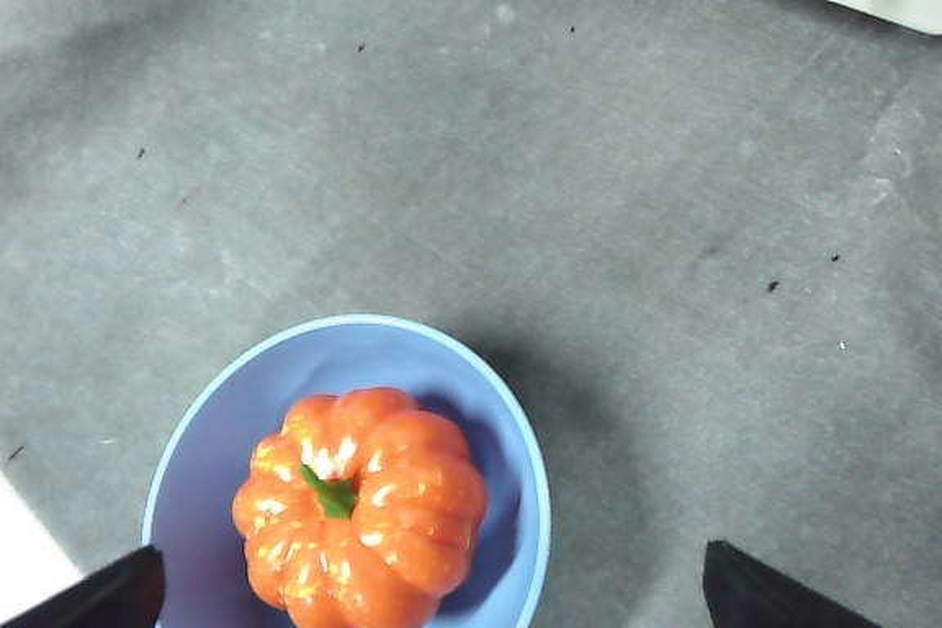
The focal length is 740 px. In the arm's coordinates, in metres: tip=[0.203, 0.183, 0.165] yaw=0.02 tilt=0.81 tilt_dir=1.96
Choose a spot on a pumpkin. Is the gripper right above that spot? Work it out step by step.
Pumpkin: at (362, 512)
Where the gripper would land: (581, 622)
Gap right in the image ≈ -0.052 m
Gap up in the image ≈ 0.028 m
Image right, in the arm's axes = (cos(yaw), sin(yaw)) = (cos(0.02), sin(0.02)) = (1.000, 0.020)
Image up, in the arm's axes = (-sin(yaw), cos(yaw)) = (-0.020, 1.000)
Move = gap right × image right + gap up × image up = -0.052 × (1.000, 0.020) + 0.028 × (-0.020, 1.000) = (-0.053, 0.027) m
New position = tip + move = (0.203, 0.183) + (-0.053, 0.027) = (0.150, 0.210) m
Distance to move = √((-0.053)² + 0.027²) = 0.059 m
Lined up (within 0.02 m)? 0.059 ≥ 0.02, so no
